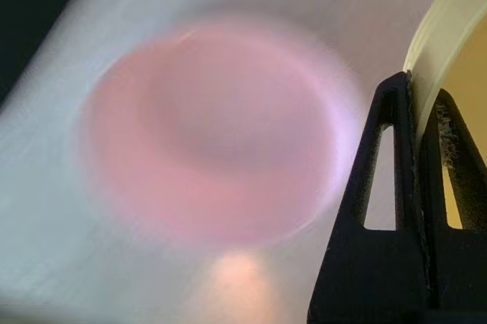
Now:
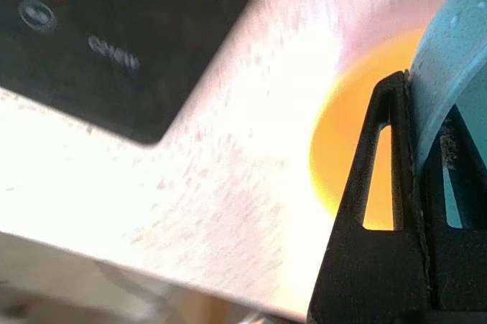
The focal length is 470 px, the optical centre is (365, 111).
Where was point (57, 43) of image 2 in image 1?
out of view
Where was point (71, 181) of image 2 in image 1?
out of view
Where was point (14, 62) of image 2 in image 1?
out of view
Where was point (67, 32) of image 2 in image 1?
out of view
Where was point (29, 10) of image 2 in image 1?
out of view
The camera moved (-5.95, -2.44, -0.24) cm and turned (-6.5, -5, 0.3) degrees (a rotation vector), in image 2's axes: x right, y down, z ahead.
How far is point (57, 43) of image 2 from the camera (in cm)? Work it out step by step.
In image 1: out of view, so can't triangulate
Depth by eye ≈ 20.8 cm
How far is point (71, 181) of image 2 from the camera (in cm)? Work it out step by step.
In image 1: out of view, so can't triangulate
Depth by eye ≈ 25.6 cm
